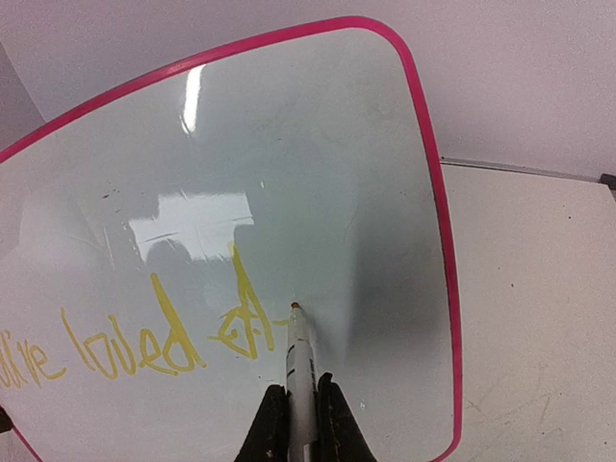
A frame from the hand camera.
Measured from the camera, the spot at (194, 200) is 140 millimetres away.
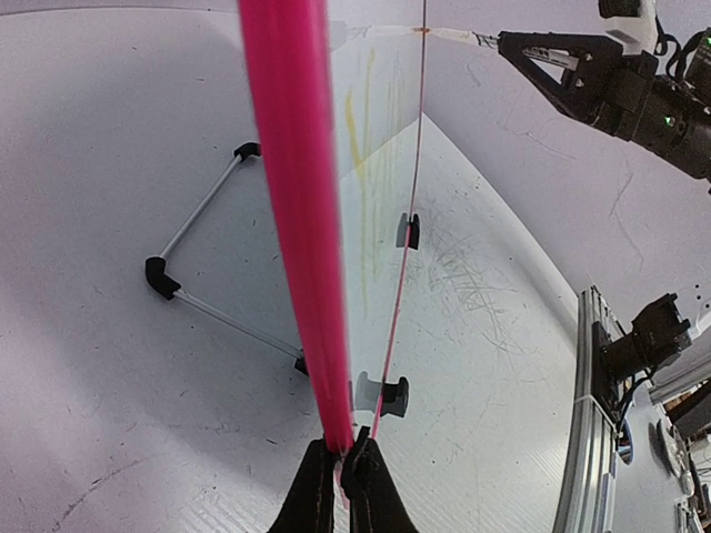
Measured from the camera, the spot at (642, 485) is 382 millimetres away.
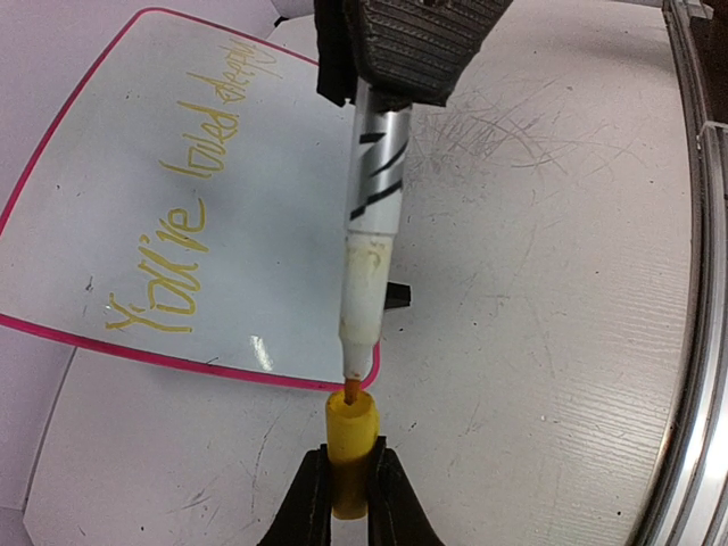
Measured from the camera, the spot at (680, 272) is 232 millimetres away.
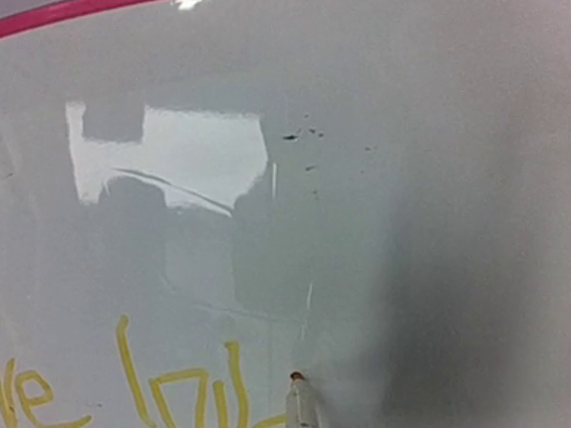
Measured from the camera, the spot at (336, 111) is 135 millimetres away.
